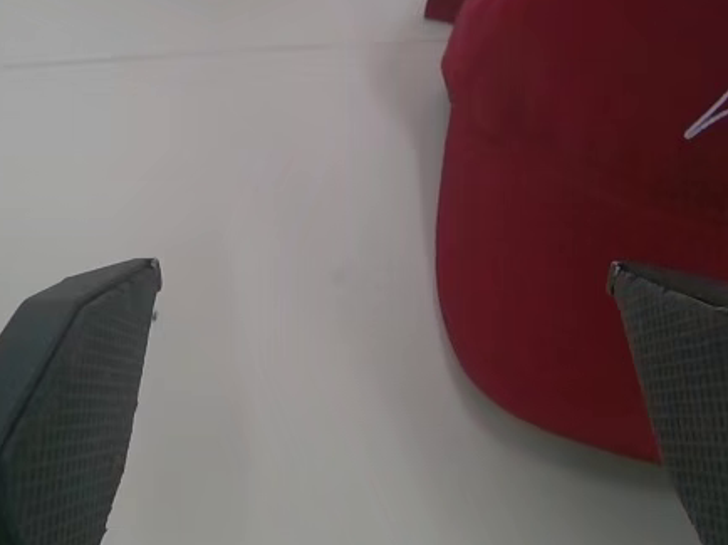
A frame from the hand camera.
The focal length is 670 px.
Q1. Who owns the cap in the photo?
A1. The photo can't show who owns the cap, so I can't tell.

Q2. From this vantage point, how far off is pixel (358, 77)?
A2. 297 millimeters

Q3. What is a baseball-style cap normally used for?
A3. It is worn on the head, often to shade the face and eyes from the sun.

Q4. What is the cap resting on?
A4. The cap is resting on a white surface.

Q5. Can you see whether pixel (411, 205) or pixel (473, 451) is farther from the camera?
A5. pixel (411, 205)

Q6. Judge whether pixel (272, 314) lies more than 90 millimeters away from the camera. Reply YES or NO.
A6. YES

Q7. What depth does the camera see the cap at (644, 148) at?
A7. 203 millimeters

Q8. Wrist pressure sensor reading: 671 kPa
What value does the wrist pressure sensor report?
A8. 671 kPa

